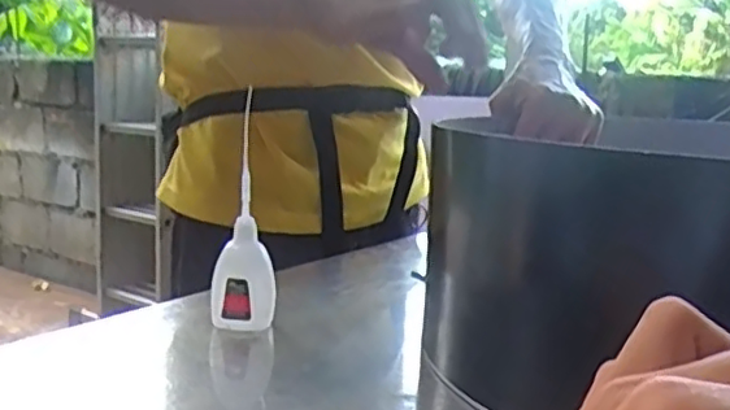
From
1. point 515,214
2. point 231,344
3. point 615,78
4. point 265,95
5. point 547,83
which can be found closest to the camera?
point 515,214

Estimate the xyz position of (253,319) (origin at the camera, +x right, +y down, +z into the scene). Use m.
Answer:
(-0.078, 0.080, 0.531)

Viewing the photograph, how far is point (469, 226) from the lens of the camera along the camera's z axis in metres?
0.486

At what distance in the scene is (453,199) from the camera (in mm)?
494

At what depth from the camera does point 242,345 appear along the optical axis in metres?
0.529

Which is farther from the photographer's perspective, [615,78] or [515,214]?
[615,78]

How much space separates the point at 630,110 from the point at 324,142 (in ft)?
4.246

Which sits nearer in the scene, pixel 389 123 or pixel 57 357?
pixel 57 357

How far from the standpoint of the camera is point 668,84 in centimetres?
184.2

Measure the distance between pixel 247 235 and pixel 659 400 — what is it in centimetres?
38.7

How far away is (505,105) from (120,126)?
6.430 ft

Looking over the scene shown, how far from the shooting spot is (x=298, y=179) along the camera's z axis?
78.0 centimetres

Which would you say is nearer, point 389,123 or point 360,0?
point 360,0

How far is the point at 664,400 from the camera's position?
0.177m

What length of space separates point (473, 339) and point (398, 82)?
16.16 inches

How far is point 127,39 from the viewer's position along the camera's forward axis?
2412 mm

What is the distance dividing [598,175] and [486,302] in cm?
11.3

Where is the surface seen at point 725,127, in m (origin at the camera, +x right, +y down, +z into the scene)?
(0.851, -0.182, 1.793)

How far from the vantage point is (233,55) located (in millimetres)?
772

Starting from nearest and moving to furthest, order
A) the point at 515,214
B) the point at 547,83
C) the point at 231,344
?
the point at 515,214 → the point at 231,344 → the point at 547,83

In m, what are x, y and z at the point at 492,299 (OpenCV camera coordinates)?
(0.082, 0.060, 0.487)

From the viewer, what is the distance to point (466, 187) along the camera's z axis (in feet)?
1.573

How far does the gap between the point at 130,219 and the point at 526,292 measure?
6.933ft
